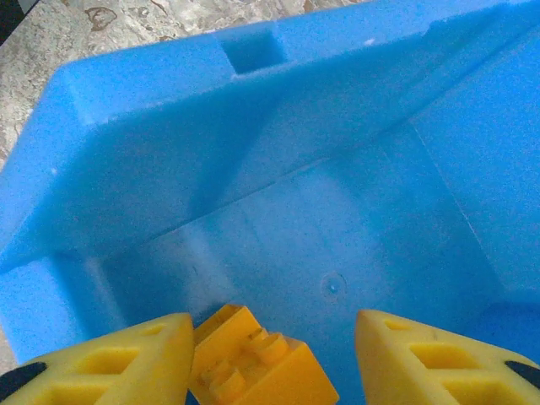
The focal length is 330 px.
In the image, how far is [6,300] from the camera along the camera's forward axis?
0.083 meters

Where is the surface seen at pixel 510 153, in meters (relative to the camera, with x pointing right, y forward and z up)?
(0.130, 0.177, 0.027)

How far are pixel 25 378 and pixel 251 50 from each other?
7.2 centimetres

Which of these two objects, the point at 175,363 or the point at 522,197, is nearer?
the point at 175,363

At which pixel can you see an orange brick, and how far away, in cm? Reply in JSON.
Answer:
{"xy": [254, 371], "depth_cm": 9.7}

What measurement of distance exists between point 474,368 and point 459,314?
6.12 inches

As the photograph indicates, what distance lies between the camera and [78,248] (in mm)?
100

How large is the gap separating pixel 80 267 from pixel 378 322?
0.293 feet

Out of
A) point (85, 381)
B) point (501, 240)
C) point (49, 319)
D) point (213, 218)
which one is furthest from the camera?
point (501, 240)

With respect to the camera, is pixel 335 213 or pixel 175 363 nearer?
pixel 175 363

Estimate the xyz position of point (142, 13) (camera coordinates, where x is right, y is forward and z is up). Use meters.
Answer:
(-0.071, 0.179, 0.104)

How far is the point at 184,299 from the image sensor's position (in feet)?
0.479

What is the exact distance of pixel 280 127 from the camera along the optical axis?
9.3 cm

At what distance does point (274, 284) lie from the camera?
0.162 m

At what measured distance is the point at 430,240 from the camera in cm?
20.1

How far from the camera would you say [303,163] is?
16.6cm

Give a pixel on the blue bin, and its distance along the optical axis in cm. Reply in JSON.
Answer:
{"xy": [170, 110], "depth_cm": 5.4}

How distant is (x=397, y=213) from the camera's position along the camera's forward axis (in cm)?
19.8

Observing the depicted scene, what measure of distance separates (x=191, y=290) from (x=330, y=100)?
10.2 centimetres
